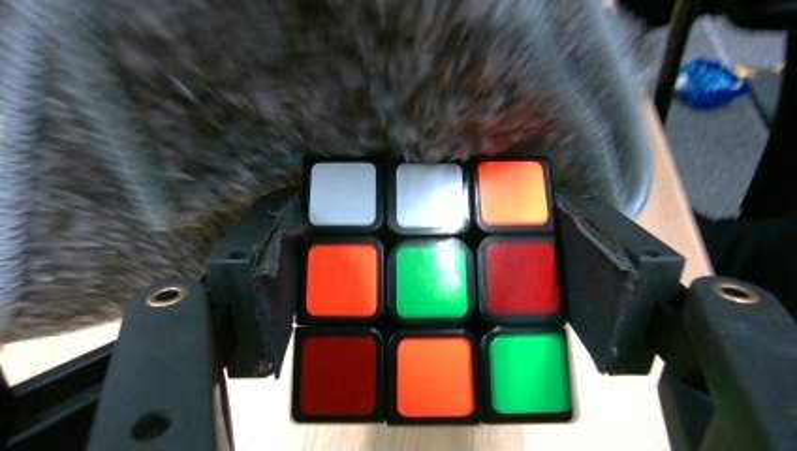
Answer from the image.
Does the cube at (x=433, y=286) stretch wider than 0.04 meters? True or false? False.
